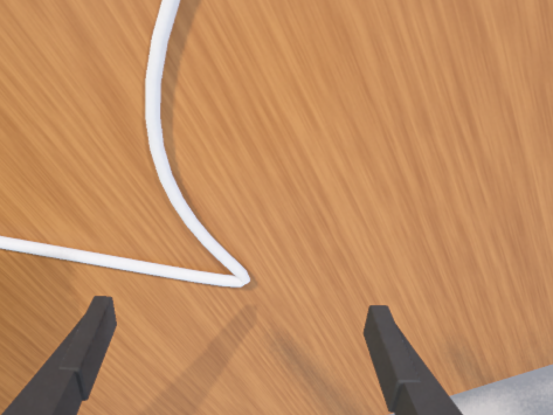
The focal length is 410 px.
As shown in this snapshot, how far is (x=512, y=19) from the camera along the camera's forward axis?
0.445 ft

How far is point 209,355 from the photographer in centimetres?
20.1

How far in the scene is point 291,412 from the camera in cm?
22.8

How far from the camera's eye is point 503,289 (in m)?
0.193

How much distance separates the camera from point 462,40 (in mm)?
137

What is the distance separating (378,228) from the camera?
17.1 cm

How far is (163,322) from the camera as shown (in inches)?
7.39

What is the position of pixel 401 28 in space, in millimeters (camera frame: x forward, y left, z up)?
(134, -39, 56)

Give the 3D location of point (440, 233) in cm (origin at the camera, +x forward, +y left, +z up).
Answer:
(17.5, -6.6, -1.1)

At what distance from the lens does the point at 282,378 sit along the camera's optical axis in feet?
0.700

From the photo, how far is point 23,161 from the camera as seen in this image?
0.143 m
